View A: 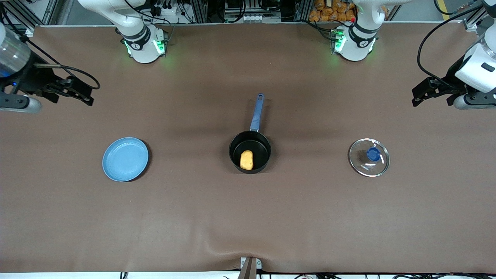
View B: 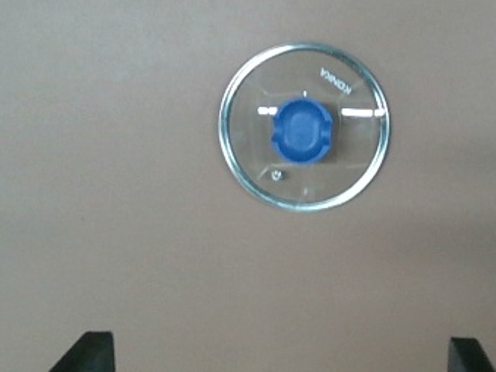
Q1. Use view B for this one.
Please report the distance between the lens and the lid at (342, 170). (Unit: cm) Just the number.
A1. 58.2

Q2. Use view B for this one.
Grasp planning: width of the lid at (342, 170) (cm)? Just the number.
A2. 17.6

